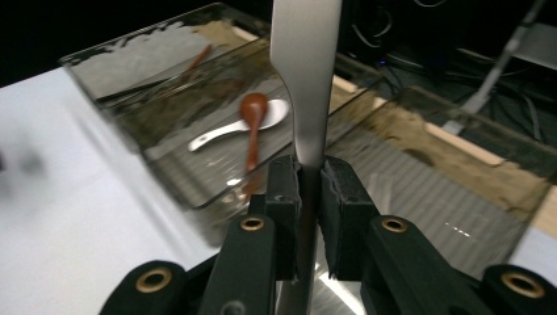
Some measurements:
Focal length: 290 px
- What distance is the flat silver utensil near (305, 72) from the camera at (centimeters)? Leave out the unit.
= 8.1
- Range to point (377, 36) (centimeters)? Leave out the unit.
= 158.1
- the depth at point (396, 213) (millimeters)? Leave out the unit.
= 293
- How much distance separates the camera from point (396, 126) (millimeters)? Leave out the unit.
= 347
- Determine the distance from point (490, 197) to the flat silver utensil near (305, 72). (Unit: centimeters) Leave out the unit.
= 31.4
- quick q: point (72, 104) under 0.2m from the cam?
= No.
